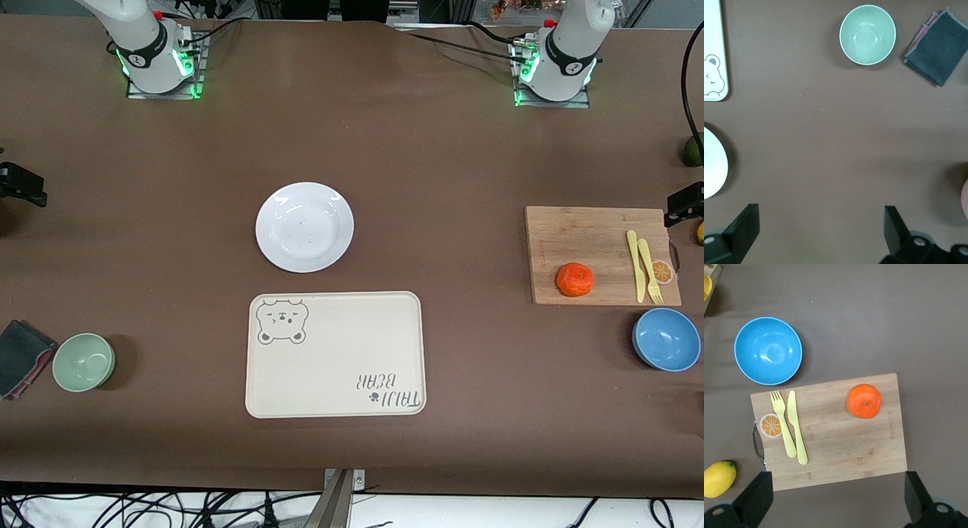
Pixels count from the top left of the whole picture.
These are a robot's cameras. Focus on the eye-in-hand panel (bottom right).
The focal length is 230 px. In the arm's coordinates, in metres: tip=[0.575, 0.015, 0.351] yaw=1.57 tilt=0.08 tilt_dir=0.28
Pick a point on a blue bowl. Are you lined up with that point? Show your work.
Blue bowl: pixel (769, 350)
Spot straight below the gripper: (845, 393)
Error right in the picture ~ -0.162 m
Error up in the picture ~ 0.099 m
Picture right, in the arm's axes = (cos(yaw), sin(yaw)) = (cos(1.57), sin(1.57)) = (0.001, 1.000)
Picture up, in the arm's axes = (-sin(yaw), cos(yaw)) = (-1.000, 0.001)
Move = error right * picture right + error up * picture up = -0.162 * (0.001, 1.000) + 0.099 * (-1.000, 0.001) = (-0.099, -0.162) m
New position = tip + move = (0.575, 0.015) + (-0.099, -0.162) = (0.476, -0.147) m
Length of the move = sqrt((-0.099)**2 + (-0.162)**2) = 0.190 m
Lined up (within 0.02 m)? 0.190 >= 0.02, so no
